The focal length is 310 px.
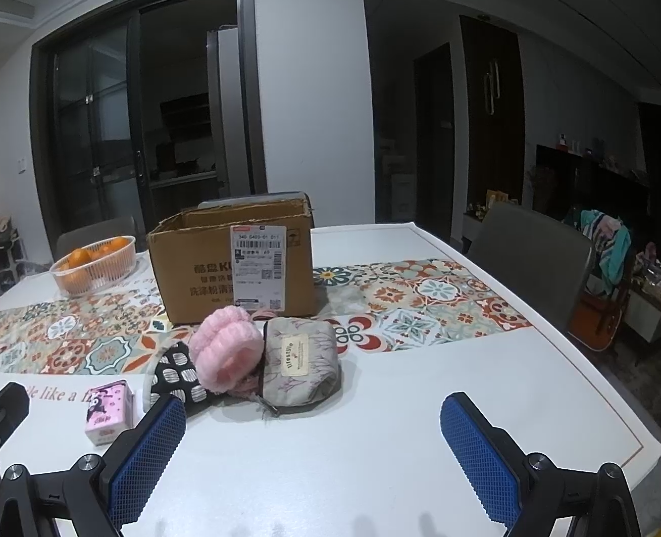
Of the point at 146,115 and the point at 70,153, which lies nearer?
the point at 70,153

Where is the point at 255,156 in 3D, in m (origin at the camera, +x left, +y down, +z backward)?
(0.392, -0.606, -1.565)

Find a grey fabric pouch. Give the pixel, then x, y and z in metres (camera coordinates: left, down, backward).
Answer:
(302, 364), at (0.028, 0.096, -0.301)

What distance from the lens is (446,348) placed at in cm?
37.4

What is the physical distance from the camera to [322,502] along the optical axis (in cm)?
19.5

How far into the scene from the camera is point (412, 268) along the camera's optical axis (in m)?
0.61

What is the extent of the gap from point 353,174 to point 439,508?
5.361 feet

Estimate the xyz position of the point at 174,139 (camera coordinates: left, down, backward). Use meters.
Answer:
(1.859, -1.637, -3.256)

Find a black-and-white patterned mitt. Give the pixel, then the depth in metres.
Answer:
(175,373), 0.278 metres

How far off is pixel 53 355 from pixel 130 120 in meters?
1.63

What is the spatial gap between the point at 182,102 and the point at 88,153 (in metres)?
2.08

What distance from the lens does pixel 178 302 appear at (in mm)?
424

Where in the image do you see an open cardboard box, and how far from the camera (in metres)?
(234, 263), 0.409 metres

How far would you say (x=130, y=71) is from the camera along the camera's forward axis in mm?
1288

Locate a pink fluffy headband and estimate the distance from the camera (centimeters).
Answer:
(230, 352), 26.8 centimeters

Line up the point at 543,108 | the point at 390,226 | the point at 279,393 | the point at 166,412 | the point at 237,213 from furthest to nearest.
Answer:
the point at 543,108, the point at 390,226, the point at 237,213, the point at 279,393, the point at 166,412

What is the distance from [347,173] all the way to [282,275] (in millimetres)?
1345

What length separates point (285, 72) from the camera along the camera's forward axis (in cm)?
139.7

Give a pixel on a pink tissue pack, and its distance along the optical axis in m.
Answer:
[107,407], 0.240 m

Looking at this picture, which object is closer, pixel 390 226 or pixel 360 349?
pixel 360 349

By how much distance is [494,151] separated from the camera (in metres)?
2.42

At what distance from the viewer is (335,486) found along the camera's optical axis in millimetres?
210
